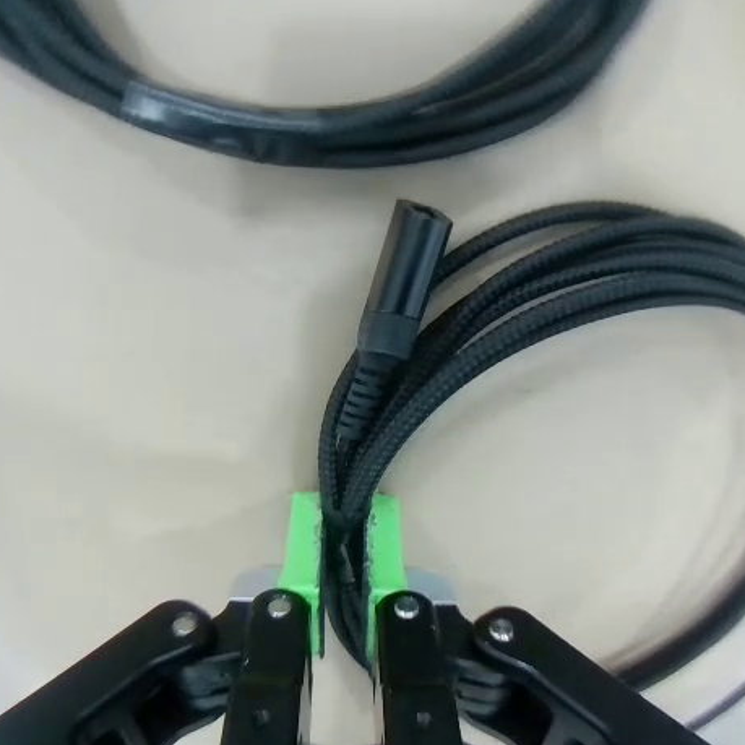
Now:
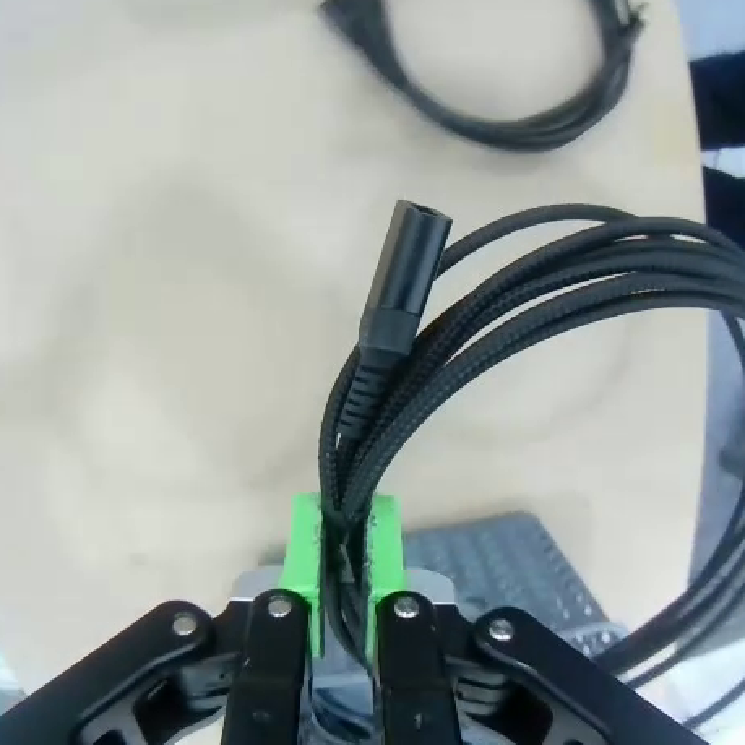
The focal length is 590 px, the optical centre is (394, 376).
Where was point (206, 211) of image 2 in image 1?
out of view
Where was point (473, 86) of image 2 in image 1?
[308, 50]
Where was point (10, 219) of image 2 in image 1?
out of view
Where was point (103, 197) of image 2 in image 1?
out of view
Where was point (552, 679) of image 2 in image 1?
on the gripper
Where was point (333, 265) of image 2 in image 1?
[176, 521]
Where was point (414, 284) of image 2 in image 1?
moved
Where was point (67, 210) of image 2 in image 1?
out of view
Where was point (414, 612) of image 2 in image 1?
on the gripper
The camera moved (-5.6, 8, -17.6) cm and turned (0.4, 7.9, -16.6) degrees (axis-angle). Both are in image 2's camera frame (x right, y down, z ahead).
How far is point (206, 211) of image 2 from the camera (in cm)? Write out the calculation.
Match in image 1: out of view, so can't triangulate
Estimated depth ≈ 30.0 cm
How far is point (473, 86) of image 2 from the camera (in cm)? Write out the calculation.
Match in image 1: (308, 50)
Lens distortion: too large to triangulate
Estimated depth ≈ 29.0 cm
